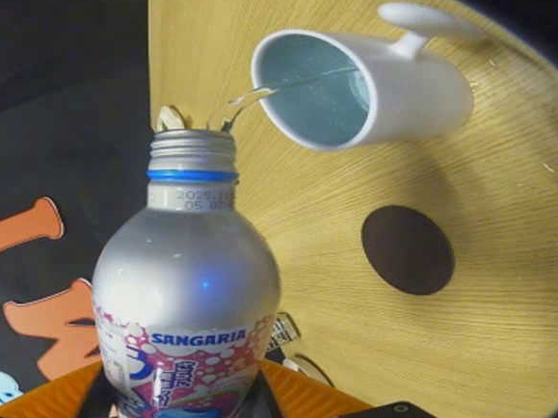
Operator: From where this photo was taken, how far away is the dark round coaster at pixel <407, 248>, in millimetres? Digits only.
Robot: 192
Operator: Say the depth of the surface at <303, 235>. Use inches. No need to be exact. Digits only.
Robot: 12
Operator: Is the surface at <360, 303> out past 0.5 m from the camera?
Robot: No
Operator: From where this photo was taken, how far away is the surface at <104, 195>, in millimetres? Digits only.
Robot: 630
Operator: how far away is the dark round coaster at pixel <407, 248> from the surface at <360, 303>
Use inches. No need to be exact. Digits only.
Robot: 4
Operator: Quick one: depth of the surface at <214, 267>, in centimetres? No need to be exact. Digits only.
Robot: 8
